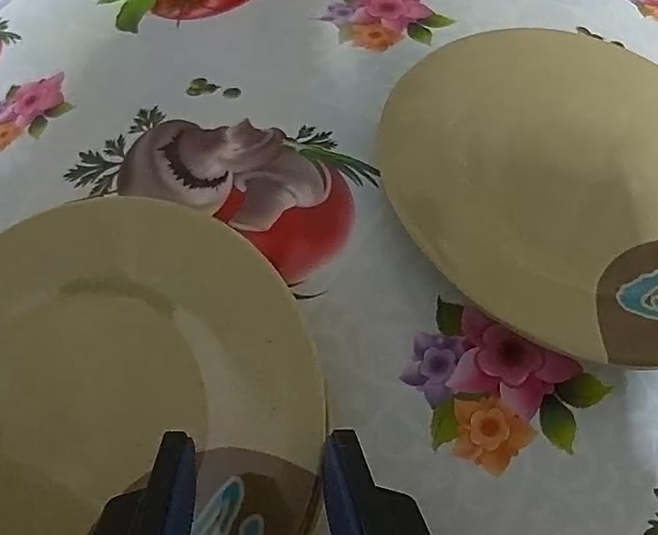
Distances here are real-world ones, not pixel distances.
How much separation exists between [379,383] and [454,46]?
5.27 inches

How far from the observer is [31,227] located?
0.536 feet

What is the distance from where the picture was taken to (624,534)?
125 mm

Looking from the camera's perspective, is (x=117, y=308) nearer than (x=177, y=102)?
Yes

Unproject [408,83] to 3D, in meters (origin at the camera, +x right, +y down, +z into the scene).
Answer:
(0.030, -0.067, 0.193)

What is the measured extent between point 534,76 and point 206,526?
0.194 metres

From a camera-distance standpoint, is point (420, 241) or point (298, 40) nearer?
point (420, 241)

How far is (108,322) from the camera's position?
15.4 centimetres

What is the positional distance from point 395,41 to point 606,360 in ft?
0.548

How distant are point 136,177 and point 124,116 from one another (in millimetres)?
40

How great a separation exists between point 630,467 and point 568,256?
6.6cm

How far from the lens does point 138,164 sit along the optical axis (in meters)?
0.208

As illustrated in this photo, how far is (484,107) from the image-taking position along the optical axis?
195mm

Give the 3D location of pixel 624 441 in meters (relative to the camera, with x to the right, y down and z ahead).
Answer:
(0.087, 0.048, 0.139)

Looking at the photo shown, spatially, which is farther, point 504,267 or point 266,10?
point 266,10

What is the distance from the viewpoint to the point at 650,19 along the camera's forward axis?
0.242 meters

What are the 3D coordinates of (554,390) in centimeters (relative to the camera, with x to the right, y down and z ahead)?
(6.6, 3.4, 14.9)

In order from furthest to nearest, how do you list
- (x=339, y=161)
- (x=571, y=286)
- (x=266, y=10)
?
(x=266, y=10) > (x=339, y=161) > (x=571, y=286)

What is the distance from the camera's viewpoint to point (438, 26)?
0.783 ft

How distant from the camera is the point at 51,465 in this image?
13.5 cm

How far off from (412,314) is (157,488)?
9.7cm

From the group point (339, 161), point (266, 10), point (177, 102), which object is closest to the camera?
point (339, 161)

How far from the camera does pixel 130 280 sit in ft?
0.511
